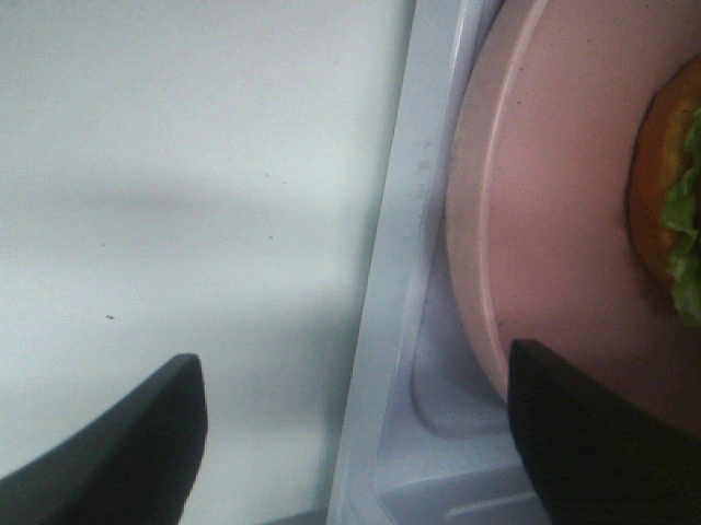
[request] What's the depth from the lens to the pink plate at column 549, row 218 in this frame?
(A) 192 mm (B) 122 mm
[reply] (A)
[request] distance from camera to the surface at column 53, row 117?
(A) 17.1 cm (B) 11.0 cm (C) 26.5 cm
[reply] (A)
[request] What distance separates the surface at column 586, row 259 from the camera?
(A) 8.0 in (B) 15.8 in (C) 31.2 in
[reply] (A)
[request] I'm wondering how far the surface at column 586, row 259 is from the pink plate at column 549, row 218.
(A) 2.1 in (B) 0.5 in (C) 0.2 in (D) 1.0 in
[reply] (D)
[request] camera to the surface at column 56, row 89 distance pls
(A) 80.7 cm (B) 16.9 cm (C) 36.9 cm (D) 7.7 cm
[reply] (B)
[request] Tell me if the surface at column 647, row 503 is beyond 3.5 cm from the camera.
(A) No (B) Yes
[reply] (B)
